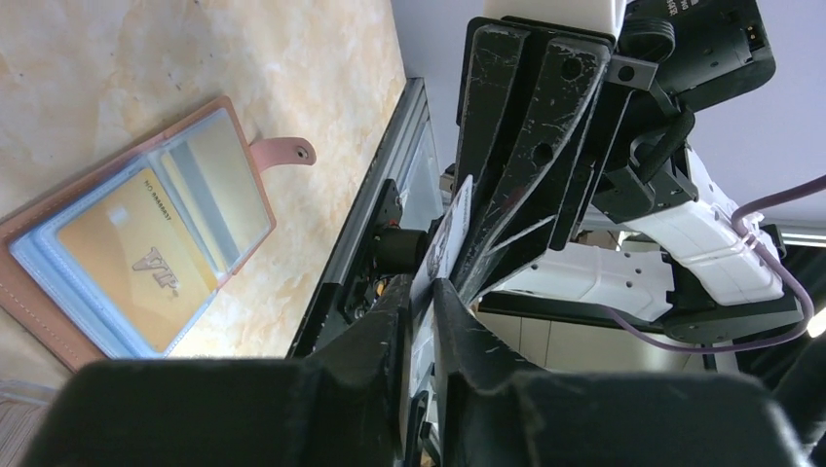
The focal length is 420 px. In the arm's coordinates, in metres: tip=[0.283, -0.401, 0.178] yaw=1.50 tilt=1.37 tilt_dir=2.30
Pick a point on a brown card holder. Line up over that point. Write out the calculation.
Brown card holder: at (26, 302)
Spot straight below the gripper: (107, 266)
Gap right in the image ≈ -0.027 m
Gap up in the image ≈ -0.011 m
Image right, in the arm's axes = (cos(yaw), sin(yaw)) = (cos(1.50), sin(1.50)) = (0.071, 0.997)
Image up, in the arm's axes = (-sin(yaw), cos(yaw)) = (-0.997, 0.071)
Move = gap right × image right + gap up × image up = -0.027 × (0.071, 0.997) + (-0.011) × (-0.997, 0.071) = (0.009, -0.028) m
New position = tip + move = (0.283, -0.401) + (0.009, -0.028) = (0.292, -0.429) m
Length of the move = √(0.009² + (-0.028)²) = 0.029 m
Already lined up (within 0.02 m)? 0.029 ≥ 0.02, so no
